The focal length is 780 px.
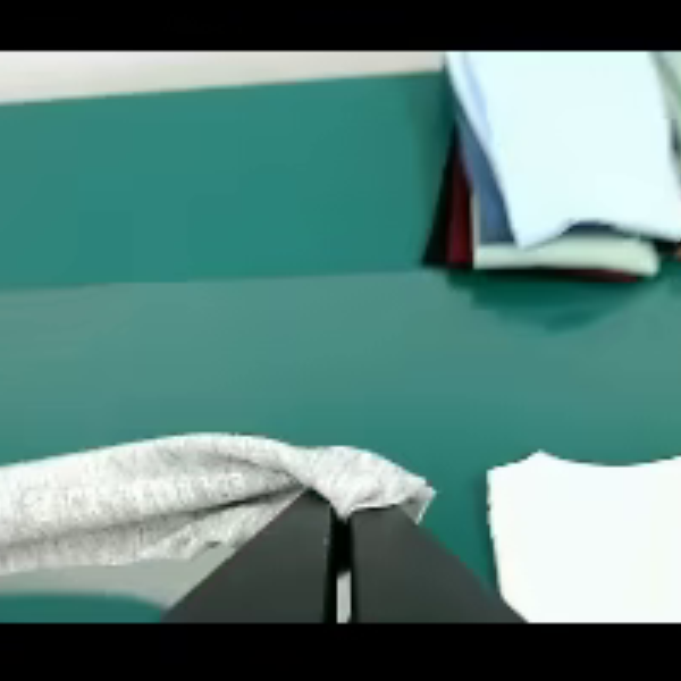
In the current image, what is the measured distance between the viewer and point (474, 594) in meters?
0.11

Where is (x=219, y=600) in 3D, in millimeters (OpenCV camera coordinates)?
(-17, 36, 106)

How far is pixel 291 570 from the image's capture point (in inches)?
4.60

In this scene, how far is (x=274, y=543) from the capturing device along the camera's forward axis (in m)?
0.13

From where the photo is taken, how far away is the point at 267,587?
0.363ft

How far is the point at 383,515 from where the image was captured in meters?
0.14

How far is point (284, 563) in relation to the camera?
11.9cm

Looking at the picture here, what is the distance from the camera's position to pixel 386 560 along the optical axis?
12.1 centimetres

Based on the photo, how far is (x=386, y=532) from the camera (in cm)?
13.2

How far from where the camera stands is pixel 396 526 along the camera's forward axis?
0.14 metres
